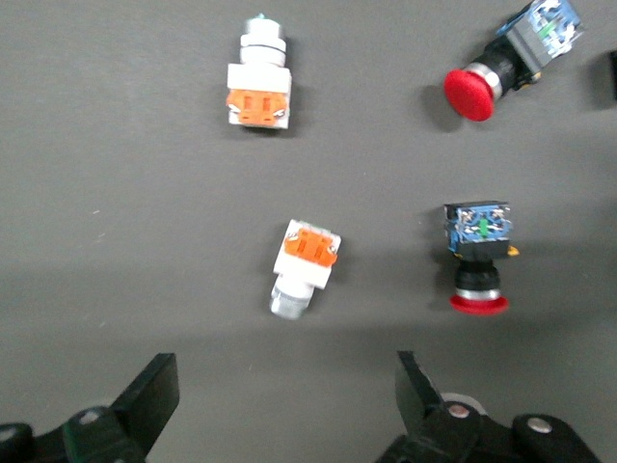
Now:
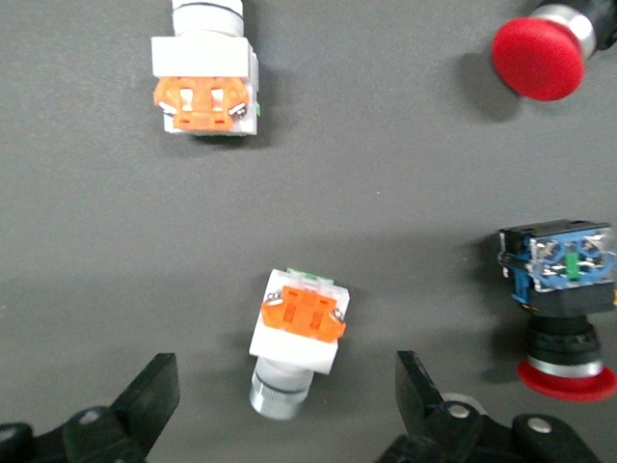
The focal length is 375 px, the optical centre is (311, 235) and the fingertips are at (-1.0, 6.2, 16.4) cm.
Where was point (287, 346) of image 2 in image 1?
[299, 267]
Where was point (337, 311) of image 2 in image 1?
[333, 247]
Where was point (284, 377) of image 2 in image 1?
[295, 289]
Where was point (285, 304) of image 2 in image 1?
[299, 240]
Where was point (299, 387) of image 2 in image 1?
[304, 297]
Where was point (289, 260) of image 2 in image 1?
[302, 216]
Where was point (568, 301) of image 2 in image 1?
[480, 250]
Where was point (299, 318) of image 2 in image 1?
[307, 250]
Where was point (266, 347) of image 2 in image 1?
[285, 267]
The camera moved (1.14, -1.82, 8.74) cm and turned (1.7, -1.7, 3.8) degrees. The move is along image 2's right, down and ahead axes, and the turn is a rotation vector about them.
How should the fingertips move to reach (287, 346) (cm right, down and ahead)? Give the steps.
Same point in image 1: (299, 267)
Lens distortion: small
With the camera's turn undone = (299, 267) rotated by (-1.7, 1.7, -3.8) degrees = (313, 279)
Shift in y = 279 - 346 = -67 px
Pixels from centre = 279 - 235 = 44 px
Depth = (focal length * move down - pixels from centre * move ahead) / shift = (375 * (-1.82) - 44 * 8.74) / (-67) = (-682.5 - 384.56) / (-67) = -1067.06 / (-67) = 15.9 cm
Right of the camera = (x - centre x) * depth / focal length = (287 - 311) * 15.9 / 375 = -1.0 cm
Down from the camera = (y - centre y) * depth / focal length = (346 - 235) * 15.9 / 375 = 4.7 cm
From the fingertips = (right, down, depth) - fingertips = (-1.0, 4.7, 15.9) - (-1.0, 6.2, 16.4) = (0.0, -1.5, -0.5) cm
If I closed now, would that point be between the fingertips? maybe
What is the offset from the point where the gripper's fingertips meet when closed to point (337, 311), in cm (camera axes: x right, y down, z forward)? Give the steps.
Same point in image 1: (333, 247)
Lens distortion: small
With the camera's turn undone = (333, 247) rotated by (-1.7, 1.7, -3.8) degrees = (345, 256)
Shift in y = 256 - 311 = -55 px
Pixels from centre = 256 - 235 = 21 px
Depth = (focal length * move down - pixels from centre * move ahead) / shift = (375 * (-1.82) - 21 * 8.74) / (-55) = (-682.5 - 183.54) / (-55) = -866.04 / (-55) = 15.7 cm
Right of the camera = (x - centre x) * depth / focal length = (337 - 311) * 15.7 / 375 = 1.1 cm
Down from the camera = (y - centre y) * depth / focal length = (311 - 235) * 15.7 / 375 = 3.2 cm
From the fingertips = (right, down, depth) - fingertips = (1.1, 3.2, 15.7) - (-1.0, 6.2, 16.4) = (2.1, -3.0, -0.7) cm
If I closed now, would that point be between the fingertips? no
